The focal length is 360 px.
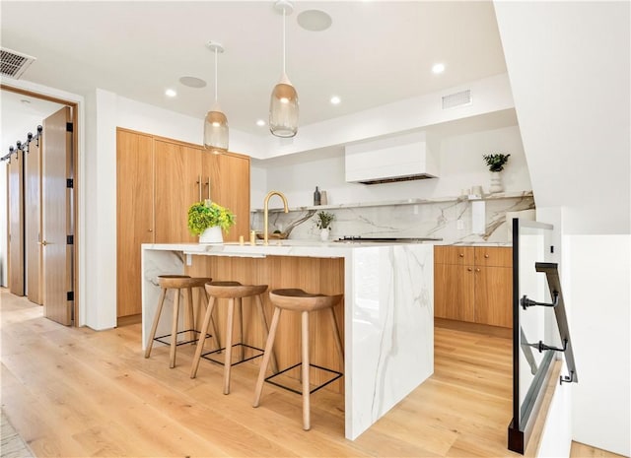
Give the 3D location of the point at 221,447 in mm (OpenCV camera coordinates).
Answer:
(-430, 999, 1648)

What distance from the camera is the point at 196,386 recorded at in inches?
89.8

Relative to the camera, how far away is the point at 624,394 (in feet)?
7.23

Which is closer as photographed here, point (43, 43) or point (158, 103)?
point (43, 43)

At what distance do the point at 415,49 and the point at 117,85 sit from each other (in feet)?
9.74

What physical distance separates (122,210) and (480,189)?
401cm

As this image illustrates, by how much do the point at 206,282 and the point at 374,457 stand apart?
1.73m

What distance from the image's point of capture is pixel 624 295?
216 centimetres

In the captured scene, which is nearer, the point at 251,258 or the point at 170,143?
the point at 251,258

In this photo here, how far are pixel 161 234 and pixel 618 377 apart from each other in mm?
4342

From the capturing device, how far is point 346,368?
1.74m

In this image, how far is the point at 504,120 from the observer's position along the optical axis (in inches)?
150

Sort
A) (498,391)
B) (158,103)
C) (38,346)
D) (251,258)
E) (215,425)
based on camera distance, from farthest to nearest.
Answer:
1. (158,103)
2. (38,346)
3. (251,258)
4. (498,391)
5. (215,425)

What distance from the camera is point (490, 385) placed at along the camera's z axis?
2.32 meters

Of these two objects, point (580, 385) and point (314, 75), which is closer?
point (580, 385)

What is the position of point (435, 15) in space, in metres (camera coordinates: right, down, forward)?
(0.85, -1.51, 2.55)

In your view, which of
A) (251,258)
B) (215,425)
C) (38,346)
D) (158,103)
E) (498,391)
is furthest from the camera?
(158,103)

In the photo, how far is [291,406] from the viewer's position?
203 centimetres

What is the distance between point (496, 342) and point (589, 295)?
1217mm

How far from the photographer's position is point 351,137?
4598 mm

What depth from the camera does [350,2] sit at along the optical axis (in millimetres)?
2428

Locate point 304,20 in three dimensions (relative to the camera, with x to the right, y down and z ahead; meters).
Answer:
(-0.08, -1.52, 2.62)

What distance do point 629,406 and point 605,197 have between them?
1.28 m
